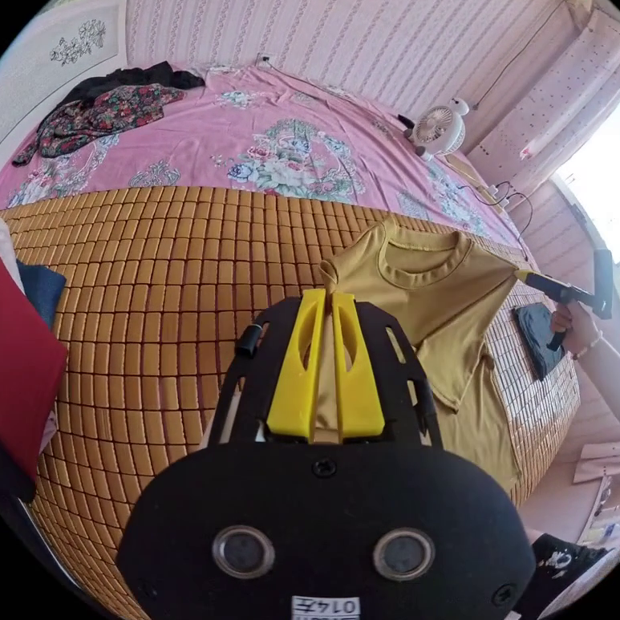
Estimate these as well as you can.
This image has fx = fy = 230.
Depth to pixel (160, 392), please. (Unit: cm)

From where the picture was taken, pixel (160, 392) is about 23.4 cm away.

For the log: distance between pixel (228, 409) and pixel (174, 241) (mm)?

A straight line from pixel (228, 409) to pixel (174, 241) would be 334 mm long.

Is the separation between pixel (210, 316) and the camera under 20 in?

yes

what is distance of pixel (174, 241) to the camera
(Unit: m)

Pixel (174, 241) lies at roughly 0.311 m from the camera.

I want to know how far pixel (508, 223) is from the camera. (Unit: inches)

In this image, the depth of pixel (508, 223) is roughly 33.3 in.

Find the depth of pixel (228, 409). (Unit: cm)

In camera coordinates, pixel (228, 409) has a depth of 7.0 cm.

